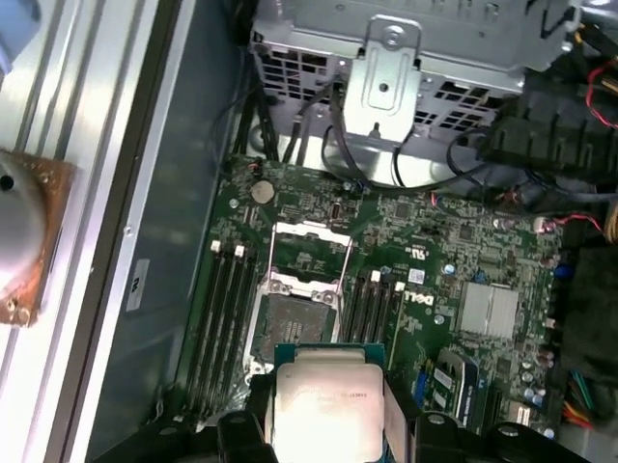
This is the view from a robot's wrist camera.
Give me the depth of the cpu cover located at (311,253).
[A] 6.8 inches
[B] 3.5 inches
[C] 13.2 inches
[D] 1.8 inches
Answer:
C
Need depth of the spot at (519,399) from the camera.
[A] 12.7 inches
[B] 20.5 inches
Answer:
A
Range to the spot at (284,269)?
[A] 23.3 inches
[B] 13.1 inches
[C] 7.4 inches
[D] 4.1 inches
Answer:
B
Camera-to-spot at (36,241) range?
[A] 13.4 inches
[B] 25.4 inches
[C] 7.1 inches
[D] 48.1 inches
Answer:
A
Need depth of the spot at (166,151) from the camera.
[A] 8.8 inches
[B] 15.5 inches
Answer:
A
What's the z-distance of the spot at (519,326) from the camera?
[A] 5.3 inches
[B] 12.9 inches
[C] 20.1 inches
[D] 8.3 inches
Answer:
B
